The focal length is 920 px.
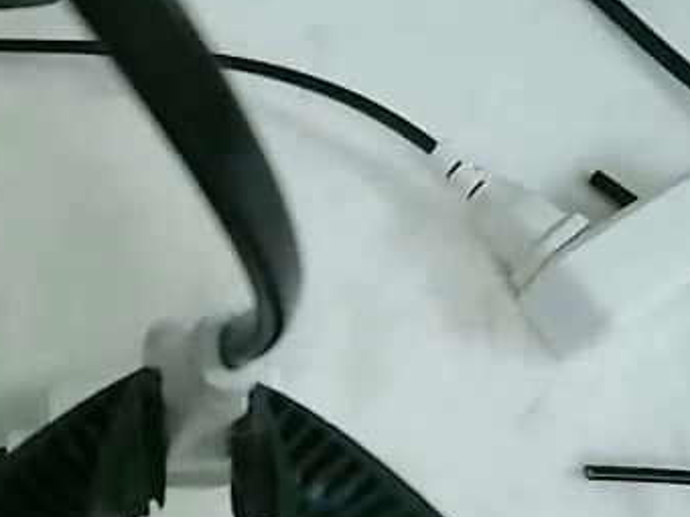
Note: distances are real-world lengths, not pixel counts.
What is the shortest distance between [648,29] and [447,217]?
8.7 cm

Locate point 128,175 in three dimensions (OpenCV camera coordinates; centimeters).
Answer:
(-5.4, -2.1, 22.9)

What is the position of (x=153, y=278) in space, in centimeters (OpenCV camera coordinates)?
(-4.6, 0.5, 21.7)

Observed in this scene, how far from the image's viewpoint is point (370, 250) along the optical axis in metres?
0.232

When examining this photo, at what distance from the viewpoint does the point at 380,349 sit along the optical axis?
22.0 cm

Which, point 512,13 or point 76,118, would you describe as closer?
point 76,118

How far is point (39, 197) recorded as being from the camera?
0.220 meters

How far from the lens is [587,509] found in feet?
0.699

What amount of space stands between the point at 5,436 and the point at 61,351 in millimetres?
23

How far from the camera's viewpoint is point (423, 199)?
24.2 centimetres

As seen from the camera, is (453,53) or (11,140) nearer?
(11,140)

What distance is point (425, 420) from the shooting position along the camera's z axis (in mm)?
215

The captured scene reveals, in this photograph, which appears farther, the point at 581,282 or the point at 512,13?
the point at 512,13

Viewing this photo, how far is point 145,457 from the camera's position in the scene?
12.2cm

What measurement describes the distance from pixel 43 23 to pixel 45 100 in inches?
1.00

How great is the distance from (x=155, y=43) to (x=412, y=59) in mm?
197

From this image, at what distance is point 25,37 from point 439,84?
114 millimetres

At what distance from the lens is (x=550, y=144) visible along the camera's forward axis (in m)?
0.257

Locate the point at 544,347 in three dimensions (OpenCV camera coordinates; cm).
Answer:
(4.7, 2.1, 22.9)

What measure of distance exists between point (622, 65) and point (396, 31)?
64 millimetres

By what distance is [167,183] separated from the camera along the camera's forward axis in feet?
0.753
